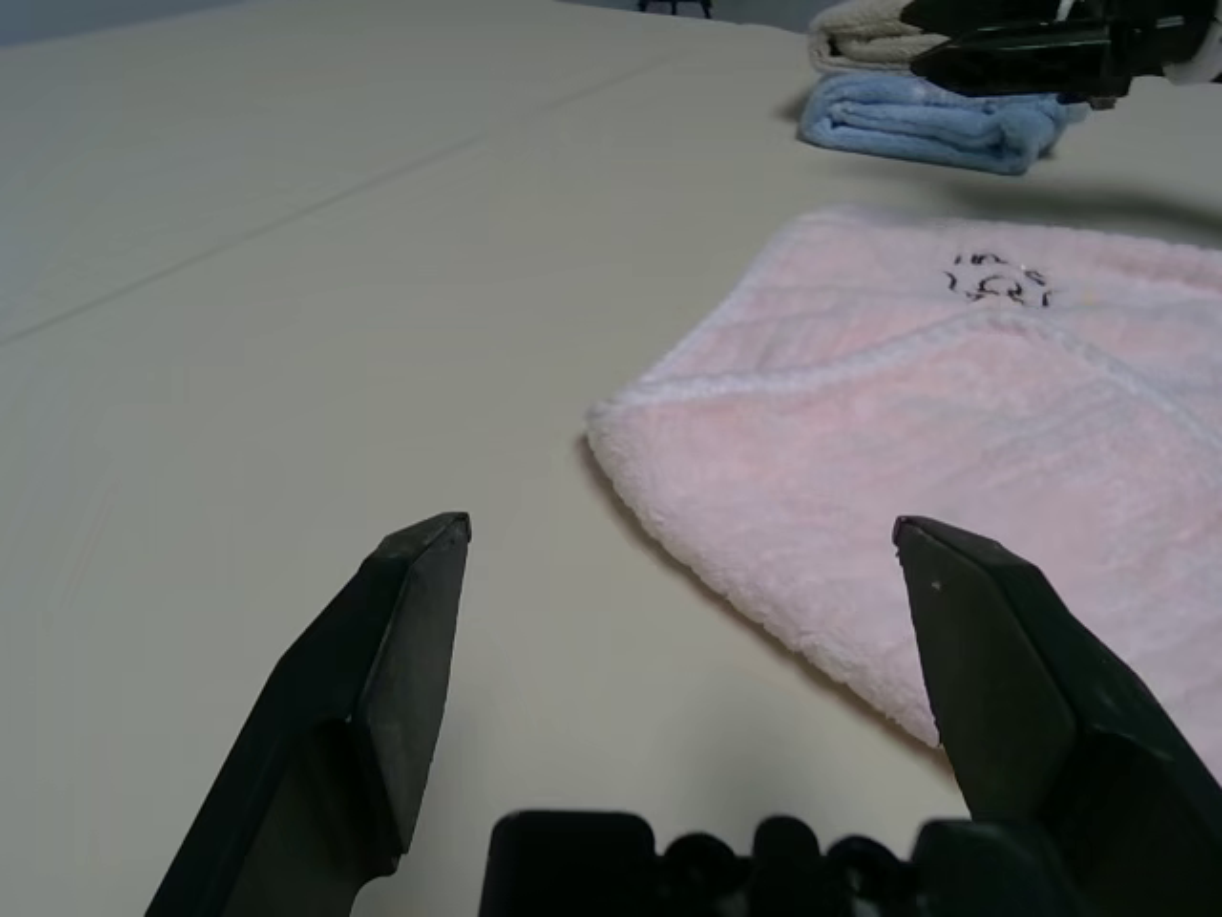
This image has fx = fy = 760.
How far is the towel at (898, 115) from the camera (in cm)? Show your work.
Actual size: about 15.1 cm
Endpoints: (809, 103), (1056, 139)
Size in pixels = sqrt((1056 - 809)^2 + (139 - 103)^2) = 250 px
Distance = focal length * actual size / size in pixels = 760 * 15.1 / 250 = 45.9 cm
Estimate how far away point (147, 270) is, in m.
0.34
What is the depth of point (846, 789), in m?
0.17
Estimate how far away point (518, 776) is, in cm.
17.1
